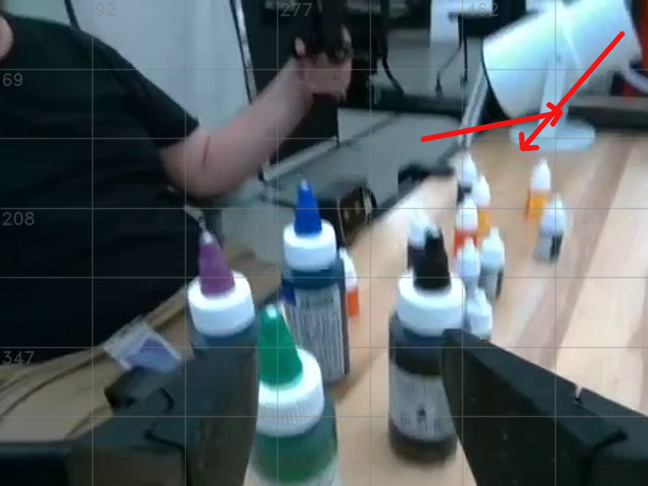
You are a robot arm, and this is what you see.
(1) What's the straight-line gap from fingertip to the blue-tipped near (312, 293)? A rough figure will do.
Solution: About 6 in
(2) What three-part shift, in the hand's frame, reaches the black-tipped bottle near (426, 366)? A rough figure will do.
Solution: Right: 2 in; down: 2 in; forward: 3 in
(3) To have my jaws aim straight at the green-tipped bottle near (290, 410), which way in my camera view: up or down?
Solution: Down
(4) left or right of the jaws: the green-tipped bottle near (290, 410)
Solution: Left
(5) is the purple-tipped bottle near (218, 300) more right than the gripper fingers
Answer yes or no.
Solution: No
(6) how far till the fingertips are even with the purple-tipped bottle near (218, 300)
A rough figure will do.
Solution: About 3 in
